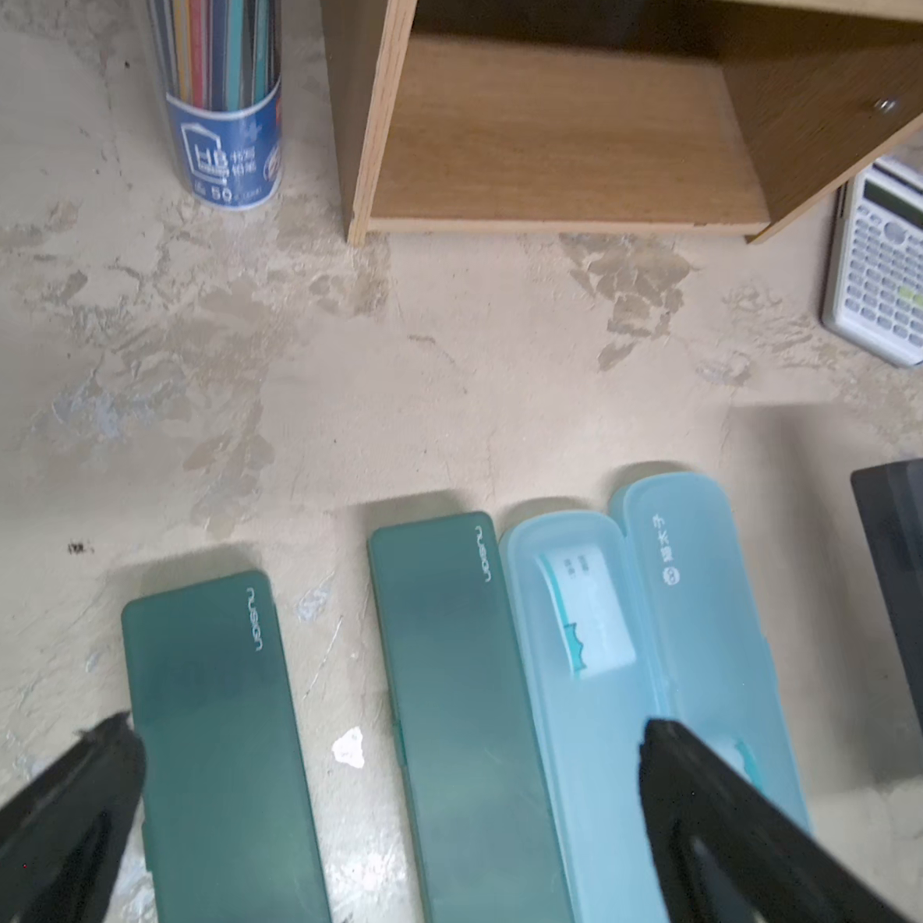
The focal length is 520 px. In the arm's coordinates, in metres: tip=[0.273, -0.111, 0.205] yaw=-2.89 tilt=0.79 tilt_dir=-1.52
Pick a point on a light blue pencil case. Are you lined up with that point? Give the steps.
Light blue pencil case: at (630, 593)
Going straight down, the gripper lands at: (322, 666)
Error right in the image ≈ 0.172 m
Error up in the image ≈ 0.035 m
Image right, in the arm's axes = (cos(yaw), sin(yaw)) = (cos(-2.89), sin(-2.89)) = (-0.969, -0.249)
Image up, in the arm's axes = (-sin(yaw), cos(yaw)) = (0.249, -0.969)
Move = error right * image right + error up * image up = 0.172 * (-0.969, -0.249) + 0.035 * (0.249, -0.969) = (-0.158, -0.077) m
Goal = tip + move = (0.273, -0.111) + (-0.158, -0.077) = (0.115, -0.188) m
Length of the move = sqrt((-0.158)^2 + (-0.077)^2) = 0.176 m
Lined up (within 0.02 m)? 0.176 >= 0.02, so no
